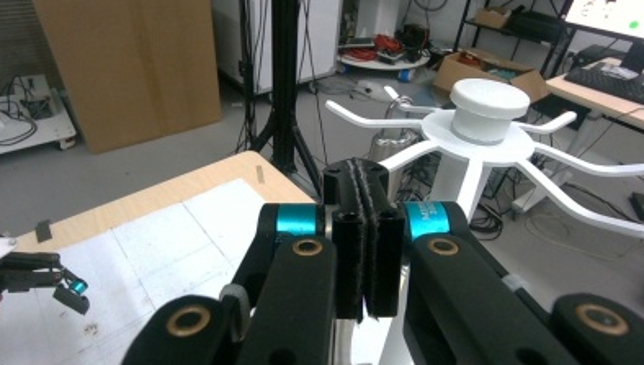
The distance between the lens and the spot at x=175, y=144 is 6 ft.
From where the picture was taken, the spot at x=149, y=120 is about 6 ft away.
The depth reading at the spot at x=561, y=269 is 5 ft.
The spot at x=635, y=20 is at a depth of 4 ft.
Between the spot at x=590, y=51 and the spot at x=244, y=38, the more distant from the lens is the spot at x=590, y=51.
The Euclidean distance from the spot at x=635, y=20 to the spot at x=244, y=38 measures 5 ft.
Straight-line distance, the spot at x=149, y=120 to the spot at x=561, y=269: 7 ft.
